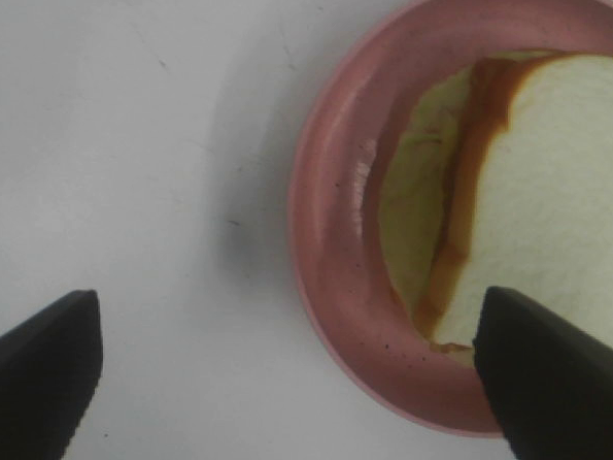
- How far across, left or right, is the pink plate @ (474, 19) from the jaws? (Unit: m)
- Right 0.088m.
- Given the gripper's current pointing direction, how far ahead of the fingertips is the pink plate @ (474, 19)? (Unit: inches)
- Approximately 5.9in.
